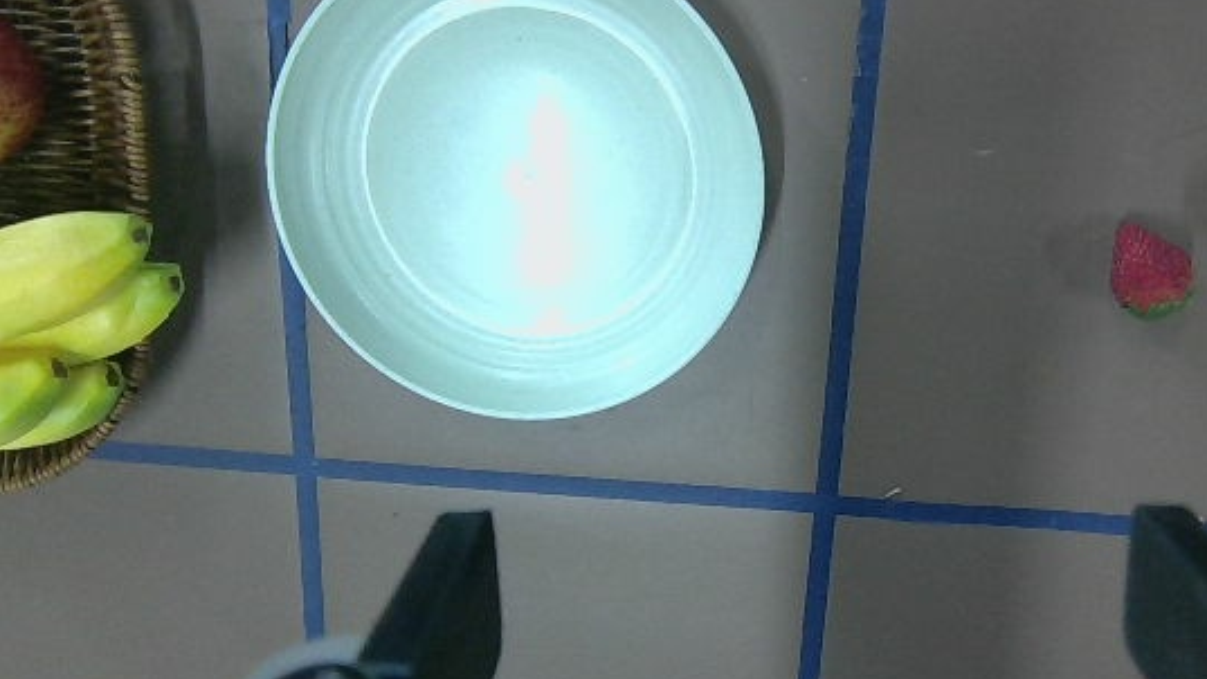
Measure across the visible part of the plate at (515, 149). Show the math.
Real size ≈ 19.4 cm
Edges: (268, 170), (760, 170)
Apparent size = 760 - 268 = 492 px
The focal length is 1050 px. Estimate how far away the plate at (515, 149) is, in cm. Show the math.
Depth = focal length · real size / apparent size = 1050 · 19.4 / 492 = 41.4 cm
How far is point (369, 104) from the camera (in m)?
0.421
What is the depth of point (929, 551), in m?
0.478
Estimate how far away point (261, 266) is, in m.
0.452
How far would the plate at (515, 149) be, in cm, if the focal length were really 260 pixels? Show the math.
Depth = focal length · real size / apparent size = 260 · 19.4 / 492 = 10.3 cm
